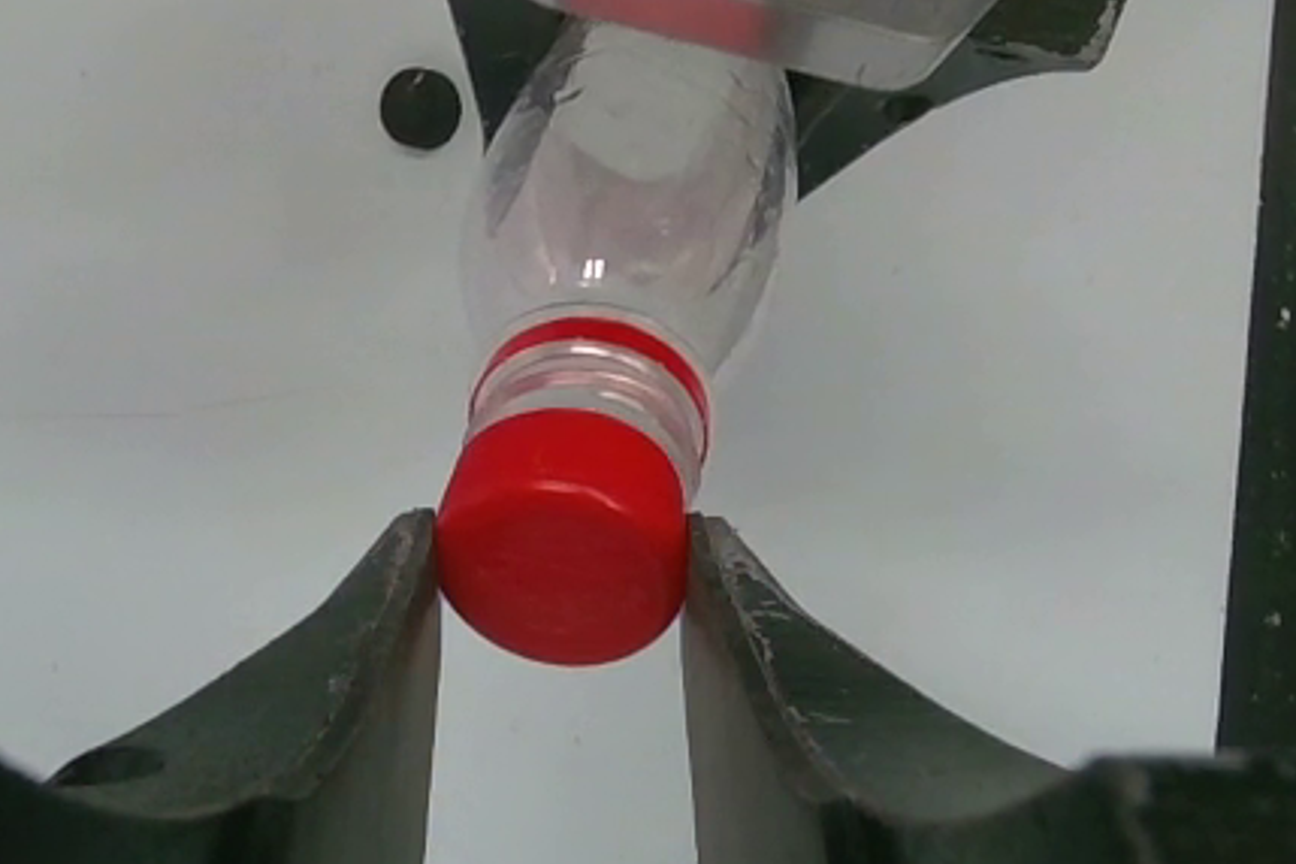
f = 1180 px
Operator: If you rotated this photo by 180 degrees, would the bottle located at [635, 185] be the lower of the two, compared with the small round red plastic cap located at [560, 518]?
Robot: yes
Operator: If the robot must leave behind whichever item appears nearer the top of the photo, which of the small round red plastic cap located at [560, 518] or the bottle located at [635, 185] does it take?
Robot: the small round red plastic cap
